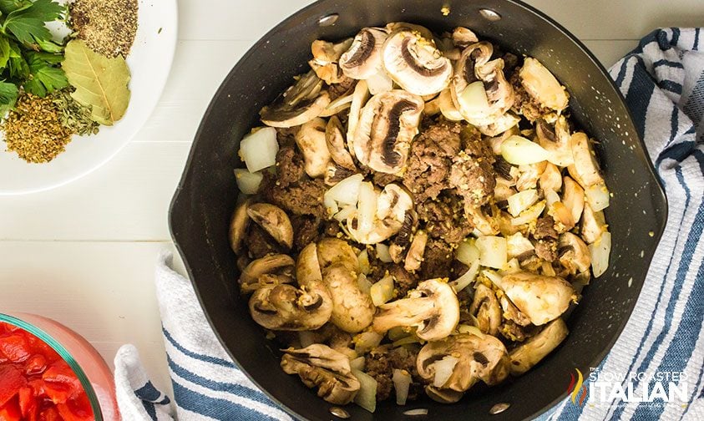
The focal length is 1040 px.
Tell me the distance from the viewpoint to the sliced mushroom seen at (467, 365). In centimetres, please.
58.6 cm
Calculate the distance from the point at (569, 78) to the chopped white onion seen at (366, 208). In centimetres, please.
13.6 cm
What's the depth of the dried bay leaf seen at (98, 82) in this frame? In centimetres, please.
65.5 cm
Can you tell how far the point at (569, 78) is from the camera? In centimetres, please.
58.5 cm
From this vantage point, how far off is the chopped white onion seen at (366, 208)? In centimetres, please.
59.9 cm
The point at (63, 22) is how far from the camera? In centimetres, please.
66.3 cm
How far are the dried bay leaf seen at (98, 82) and the sliced mushroom seen at (467, 365) from each other? In centimetres, please.
28.9 cm
How far is the point at (176, 288) from where the picture was taken? In centimetres, please.
64.9 cm
